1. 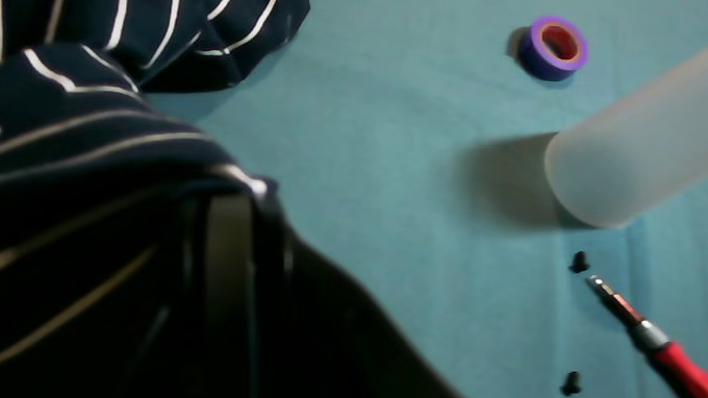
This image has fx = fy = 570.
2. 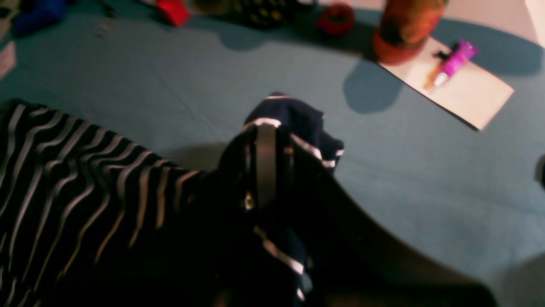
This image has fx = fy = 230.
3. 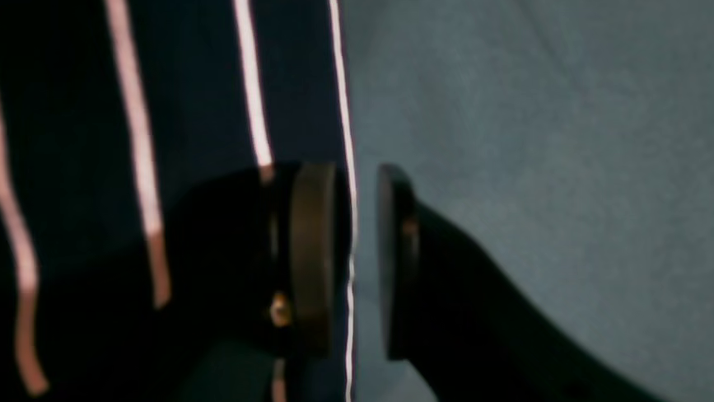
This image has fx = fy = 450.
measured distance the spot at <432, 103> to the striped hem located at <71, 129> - 10.9 cm
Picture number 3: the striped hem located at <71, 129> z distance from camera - 12.9 cm
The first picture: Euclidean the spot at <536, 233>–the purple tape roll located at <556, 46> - 17.4 cm
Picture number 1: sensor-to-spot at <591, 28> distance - 55.4 cm
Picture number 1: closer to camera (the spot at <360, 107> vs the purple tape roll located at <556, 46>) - the spot at <360, 107>
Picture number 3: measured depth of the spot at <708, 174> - 15.0 cm
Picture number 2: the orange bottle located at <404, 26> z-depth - 24.8 cm
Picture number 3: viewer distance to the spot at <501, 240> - 15.0 cm
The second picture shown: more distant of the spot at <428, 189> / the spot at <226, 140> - the spot at <226, 140>
